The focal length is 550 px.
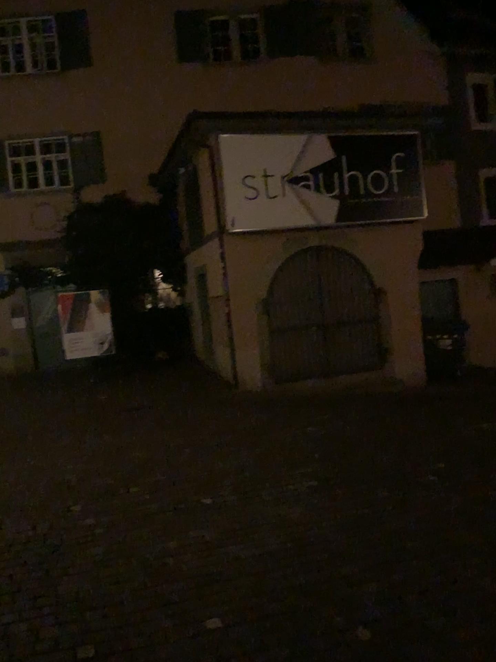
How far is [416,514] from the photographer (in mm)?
3996

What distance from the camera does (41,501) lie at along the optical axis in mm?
4418

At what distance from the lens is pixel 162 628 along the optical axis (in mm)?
2674

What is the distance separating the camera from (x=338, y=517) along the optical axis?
13.1 ft

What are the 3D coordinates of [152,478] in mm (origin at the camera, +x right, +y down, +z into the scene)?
(-850, 1391, 4938)

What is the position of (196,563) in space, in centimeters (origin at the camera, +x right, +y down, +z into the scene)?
(-31, 145, 332)

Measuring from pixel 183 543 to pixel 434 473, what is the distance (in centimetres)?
246

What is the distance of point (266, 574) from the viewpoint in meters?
3.17

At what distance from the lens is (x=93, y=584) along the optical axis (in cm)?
311

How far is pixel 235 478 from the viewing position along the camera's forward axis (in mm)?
4895

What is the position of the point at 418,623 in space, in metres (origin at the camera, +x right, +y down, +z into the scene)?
(0.83, 1.44, 2.65)

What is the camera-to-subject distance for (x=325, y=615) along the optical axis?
274 centimetres

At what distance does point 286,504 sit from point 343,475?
33.3 inches

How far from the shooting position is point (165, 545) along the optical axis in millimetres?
3586
